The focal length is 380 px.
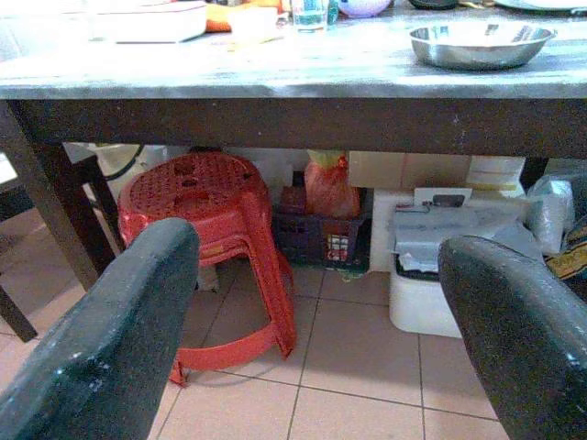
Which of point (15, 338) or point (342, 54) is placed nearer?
point (342, 54)

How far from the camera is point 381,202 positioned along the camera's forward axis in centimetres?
101.3

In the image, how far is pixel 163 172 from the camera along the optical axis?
815 millimetres

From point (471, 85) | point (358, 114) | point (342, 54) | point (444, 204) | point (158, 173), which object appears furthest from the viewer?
point (444, 204)

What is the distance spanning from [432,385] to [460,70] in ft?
2.386

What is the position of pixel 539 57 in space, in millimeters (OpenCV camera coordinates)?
(285, -190, 436)

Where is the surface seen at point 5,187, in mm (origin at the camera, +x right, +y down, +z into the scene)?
(-699, -73, 885)

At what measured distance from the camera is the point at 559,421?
6.0 centimetres

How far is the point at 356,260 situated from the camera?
1178 mm

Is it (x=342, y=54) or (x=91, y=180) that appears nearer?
(x=342, y=54)

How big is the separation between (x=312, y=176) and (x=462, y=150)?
2.182 feet

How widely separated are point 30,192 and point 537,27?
32.45 inches

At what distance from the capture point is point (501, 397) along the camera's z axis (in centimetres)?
7.4

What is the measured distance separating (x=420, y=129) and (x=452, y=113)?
0.040 metres

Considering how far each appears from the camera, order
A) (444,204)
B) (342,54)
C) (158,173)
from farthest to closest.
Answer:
(444,204) > (158,173) > (342,54)

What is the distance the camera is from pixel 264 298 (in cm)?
81.5

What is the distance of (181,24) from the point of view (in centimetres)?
68.5

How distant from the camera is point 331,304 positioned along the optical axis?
1075mm

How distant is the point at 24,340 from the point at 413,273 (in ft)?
3.481

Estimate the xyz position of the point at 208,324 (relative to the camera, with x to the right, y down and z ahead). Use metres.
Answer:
(-0.250, 0.301, 1.048)

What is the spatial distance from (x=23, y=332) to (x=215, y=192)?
0.749 m

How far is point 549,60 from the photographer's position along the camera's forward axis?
1.397 ft

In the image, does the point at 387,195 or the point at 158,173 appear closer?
the point at 158,173
